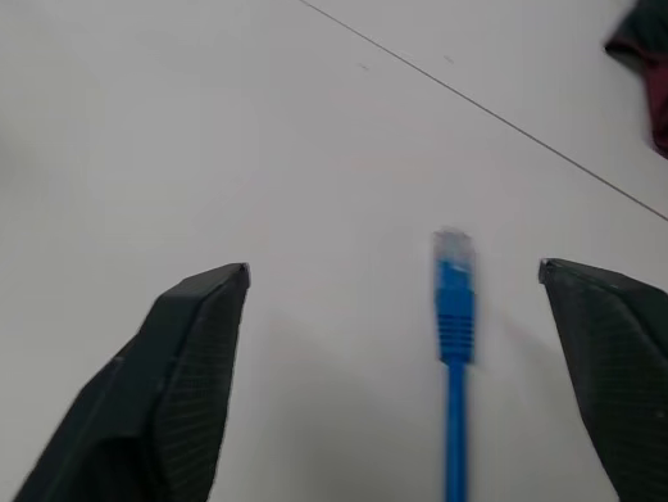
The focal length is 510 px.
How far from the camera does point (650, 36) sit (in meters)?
0.217

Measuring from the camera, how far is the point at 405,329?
0.502ft

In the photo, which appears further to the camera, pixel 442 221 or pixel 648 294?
pixel 442 221

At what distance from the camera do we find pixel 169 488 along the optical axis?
0.207ft

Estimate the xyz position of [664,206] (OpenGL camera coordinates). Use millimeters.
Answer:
(128, 17, -190)

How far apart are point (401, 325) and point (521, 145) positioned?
0.337 ft

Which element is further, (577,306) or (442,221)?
(442,221)

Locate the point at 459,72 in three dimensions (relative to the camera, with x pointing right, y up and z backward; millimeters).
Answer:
(58, 83, -230)

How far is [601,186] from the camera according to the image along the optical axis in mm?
197

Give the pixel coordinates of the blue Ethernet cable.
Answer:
[455,348]

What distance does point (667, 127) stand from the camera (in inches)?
7.97

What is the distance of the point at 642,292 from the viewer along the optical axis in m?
0.074

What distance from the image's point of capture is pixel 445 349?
5.97 inches

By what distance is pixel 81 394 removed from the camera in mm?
63

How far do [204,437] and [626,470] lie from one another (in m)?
0.060

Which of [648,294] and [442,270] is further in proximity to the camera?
[442,270]

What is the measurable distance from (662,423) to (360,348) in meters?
0.090

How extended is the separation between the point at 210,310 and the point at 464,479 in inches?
3.54
